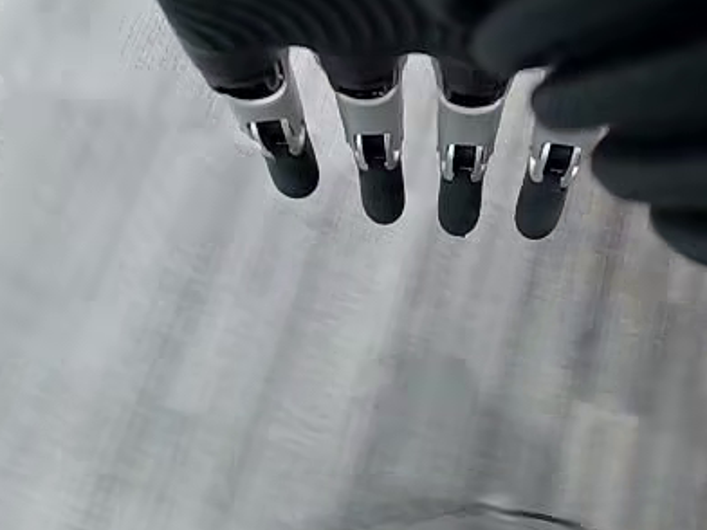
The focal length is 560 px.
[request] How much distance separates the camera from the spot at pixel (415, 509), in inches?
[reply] Around 19.5 in.
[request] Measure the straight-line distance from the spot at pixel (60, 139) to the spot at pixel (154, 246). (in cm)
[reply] Just about 15.7 cm.
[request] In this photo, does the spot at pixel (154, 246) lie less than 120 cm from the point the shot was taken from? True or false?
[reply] true
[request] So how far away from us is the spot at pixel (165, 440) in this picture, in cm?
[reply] It's about 53.3 cm away.
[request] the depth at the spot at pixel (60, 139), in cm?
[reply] The depth is 66.2 cm.
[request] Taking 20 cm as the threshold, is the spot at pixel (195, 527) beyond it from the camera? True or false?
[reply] true
